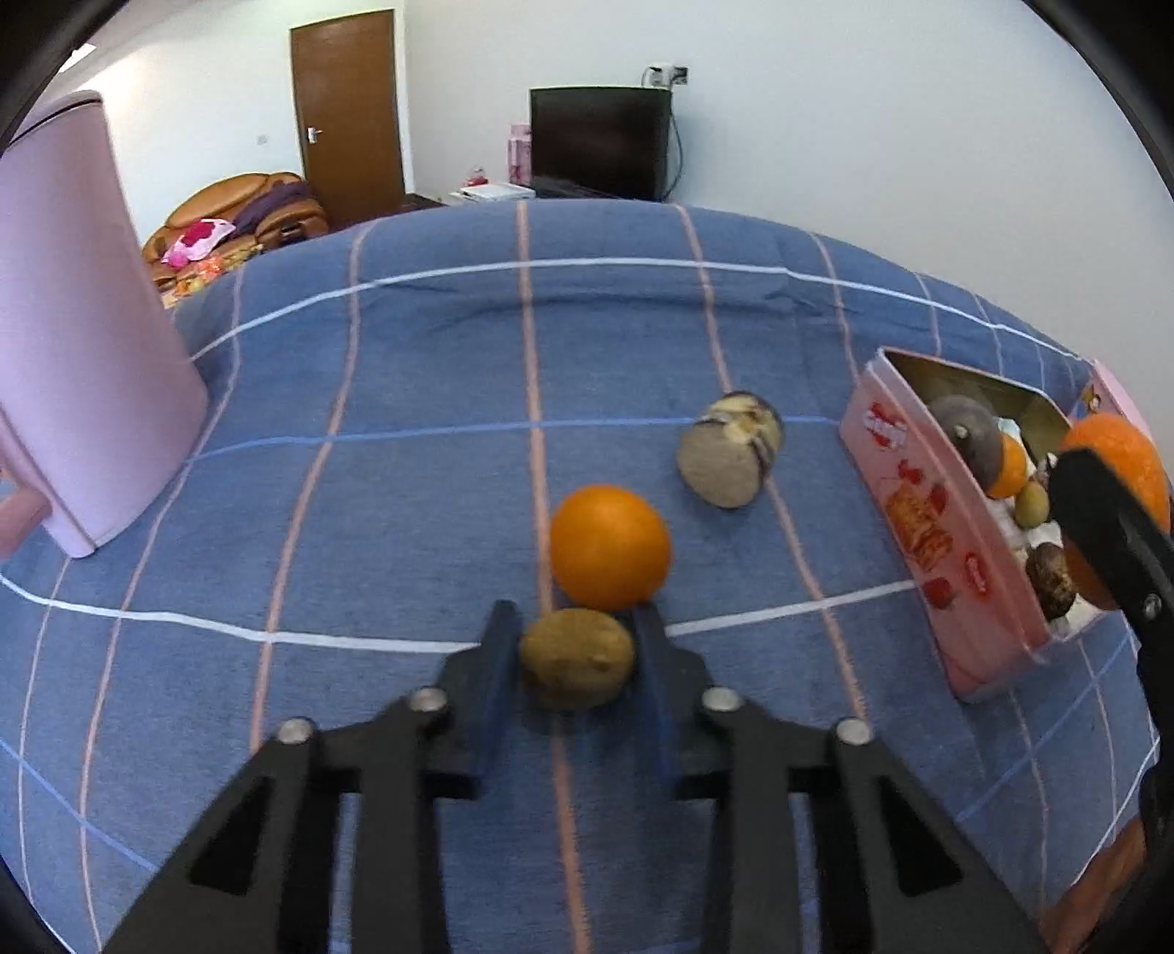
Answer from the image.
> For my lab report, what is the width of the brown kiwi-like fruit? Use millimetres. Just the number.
27
